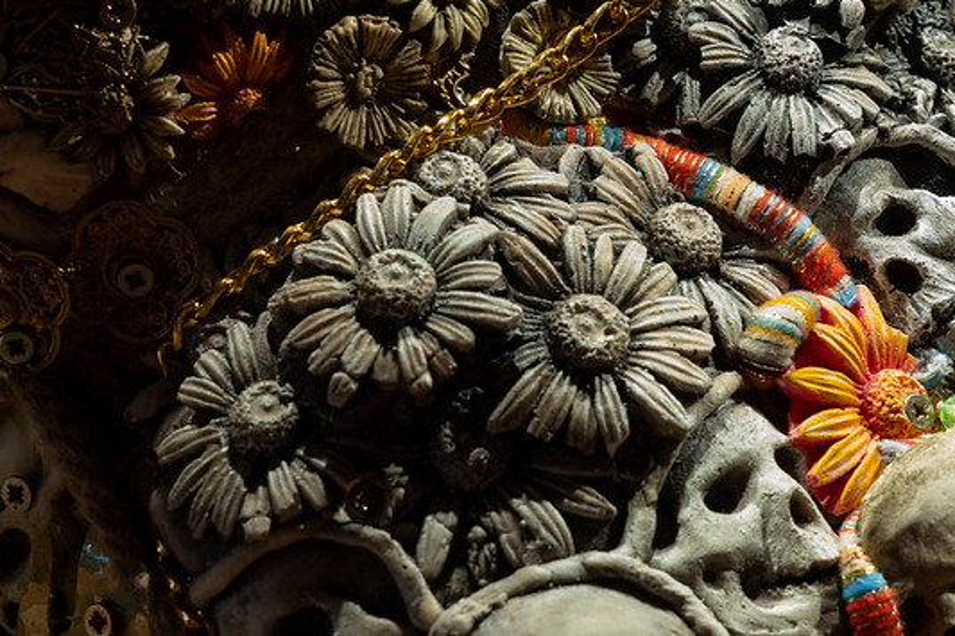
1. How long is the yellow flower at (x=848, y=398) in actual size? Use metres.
Approximately 0.037 m.
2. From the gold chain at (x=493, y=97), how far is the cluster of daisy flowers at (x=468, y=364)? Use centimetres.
Approximately 4.9 cm.
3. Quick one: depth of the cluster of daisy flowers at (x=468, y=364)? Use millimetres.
Approximately 329 mm.
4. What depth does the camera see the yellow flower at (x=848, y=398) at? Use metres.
Approximately 0.350 m.
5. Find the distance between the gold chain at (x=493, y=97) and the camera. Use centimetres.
Approximately 35.5 cm.
